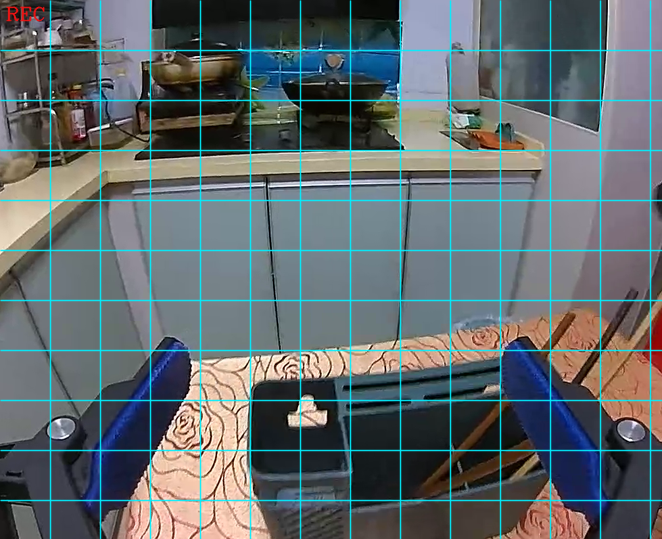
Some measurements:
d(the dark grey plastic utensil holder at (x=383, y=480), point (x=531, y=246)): 1.05 meters
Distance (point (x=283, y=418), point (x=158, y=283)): 0.98 meters
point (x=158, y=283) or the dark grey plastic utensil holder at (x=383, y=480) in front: the dark grey plastic utensil holder at (x=383, y=480)
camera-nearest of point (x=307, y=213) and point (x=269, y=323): point (x=307, y=213)
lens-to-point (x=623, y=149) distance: 0.76 meters
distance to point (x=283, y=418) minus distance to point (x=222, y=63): -0.77 meters
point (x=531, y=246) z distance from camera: 1.14 meters
